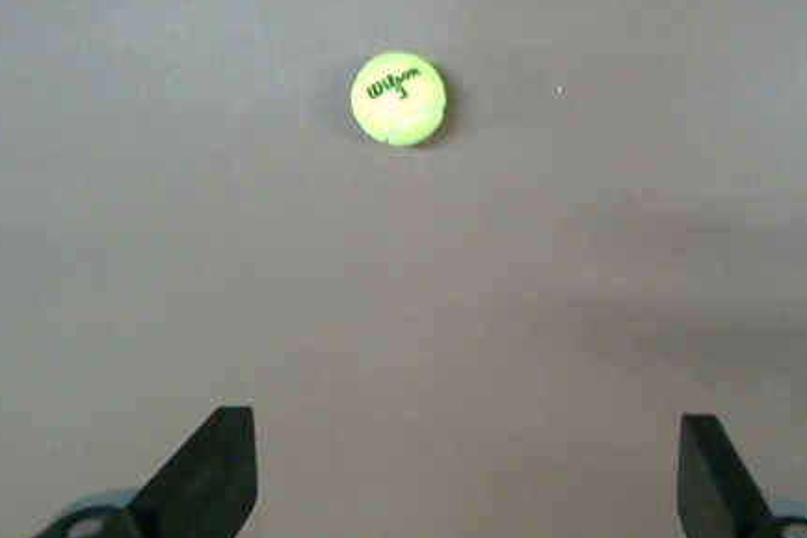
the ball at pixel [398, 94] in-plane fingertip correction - Left: 7 cm, up: 9 cm
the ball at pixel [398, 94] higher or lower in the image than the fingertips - Higher
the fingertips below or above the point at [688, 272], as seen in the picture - Below
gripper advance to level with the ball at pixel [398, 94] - 36 cm
